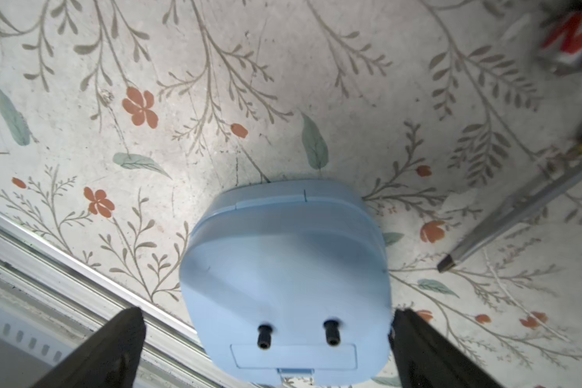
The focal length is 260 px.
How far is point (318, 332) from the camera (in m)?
0.116
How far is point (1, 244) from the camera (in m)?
0.178
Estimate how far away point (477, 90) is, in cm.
10.5
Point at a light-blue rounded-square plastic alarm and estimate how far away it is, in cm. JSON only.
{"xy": [285, 279], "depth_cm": 10.8}
